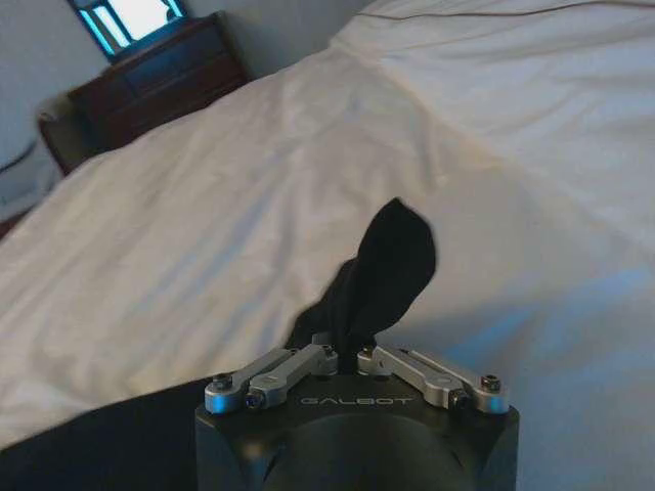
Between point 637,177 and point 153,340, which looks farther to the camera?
point 153,340

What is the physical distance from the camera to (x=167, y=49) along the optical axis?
2.619m

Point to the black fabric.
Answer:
(394, 255)

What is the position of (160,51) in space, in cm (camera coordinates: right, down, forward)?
(-107.4, -130.5, 262.1)

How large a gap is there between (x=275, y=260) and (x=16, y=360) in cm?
36.8

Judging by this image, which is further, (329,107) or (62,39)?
(62,39)

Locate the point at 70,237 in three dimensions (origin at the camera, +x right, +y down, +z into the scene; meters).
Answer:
(-0.522, -0.024, 0.821)

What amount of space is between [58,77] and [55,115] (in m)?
0.723

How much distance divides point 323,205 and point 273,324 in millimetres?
183

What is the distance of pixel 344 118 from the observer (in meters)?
0.687

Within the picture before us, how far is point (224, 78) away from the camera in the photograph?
9.038ft

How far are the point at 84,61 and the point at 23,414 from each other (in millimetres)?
3379

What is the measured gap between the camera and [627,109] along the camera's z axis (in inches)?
11.30

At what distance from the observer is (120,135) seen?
9.411 ft

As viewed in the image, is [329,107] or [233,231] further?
[329,107]

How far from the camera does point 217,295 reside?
457 millimetres

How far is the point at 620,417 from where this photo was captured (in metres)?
0.201

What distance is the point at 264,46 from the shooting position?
3.112 metres
